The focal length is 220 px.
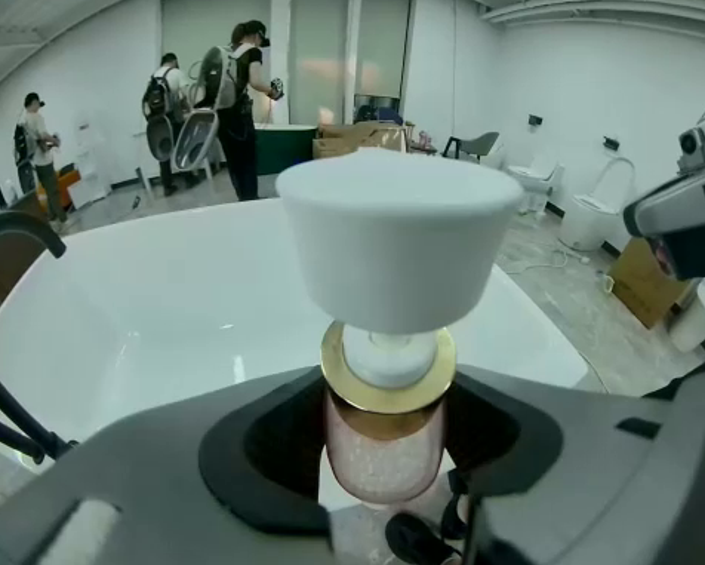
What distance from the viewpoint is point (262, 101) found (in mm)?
2441

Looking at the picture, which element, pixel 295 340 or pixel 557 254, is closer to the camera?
pixel 295 340

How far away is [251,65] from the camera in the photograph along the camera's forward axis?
1.100 metres

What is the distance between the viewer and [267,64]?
6.873 ft

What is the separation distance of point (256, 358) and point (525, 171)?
3026mm

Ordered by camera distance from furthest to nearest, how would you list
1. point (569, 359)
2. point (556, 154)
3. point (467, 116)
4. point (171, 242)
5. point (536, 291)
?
point (467, 116), point (556, 154), point (536, 291), point (171, 242), point (569, 359)

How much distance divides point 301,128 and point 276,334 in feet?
8.392

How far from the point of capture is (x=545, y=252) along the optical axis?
1.509 metres

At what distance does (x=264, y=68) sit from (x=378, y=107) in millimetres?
1707

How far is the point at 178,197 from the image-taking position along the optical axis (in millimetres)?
2087

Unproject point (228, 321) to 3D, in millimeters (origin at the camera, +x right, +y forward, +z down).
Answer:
(-490, 845, 158)

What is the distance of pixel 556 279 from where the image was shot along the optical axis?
4.196ft

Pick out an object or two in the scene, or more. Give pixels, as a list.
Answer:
- bathtub (166, 310)
- bottle (397, 243)
- gold collar (388, 399)

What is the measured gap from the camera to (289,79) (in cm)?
233.6

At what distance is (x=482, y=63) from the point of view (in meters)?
2.205

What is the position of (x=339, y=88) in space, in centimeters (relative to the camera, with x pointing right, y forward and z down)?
(-24.3, 250.1, -272.3)

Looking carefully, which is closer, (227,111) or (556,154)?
(227,111)

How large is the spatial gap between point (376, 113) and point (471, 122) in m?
1.741
